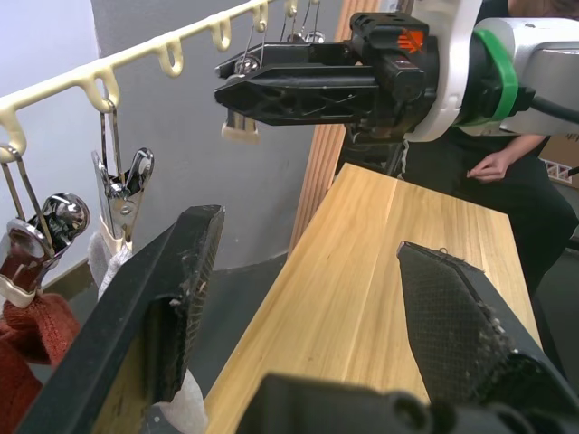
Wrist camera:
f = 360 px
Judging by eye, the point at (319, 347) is 35.1 cm from the camera.
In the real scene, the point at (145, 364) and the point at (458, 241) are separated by 49.7 cm, point to point.
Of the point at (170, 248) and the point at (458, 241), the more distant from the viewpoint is the point at (458, 241).
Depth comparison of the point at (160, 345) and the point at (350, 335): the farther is the point at (350, 335).
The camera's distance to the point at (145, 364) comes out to 6.2 cm.
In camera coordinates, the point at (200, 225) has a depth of 8.0 cm.
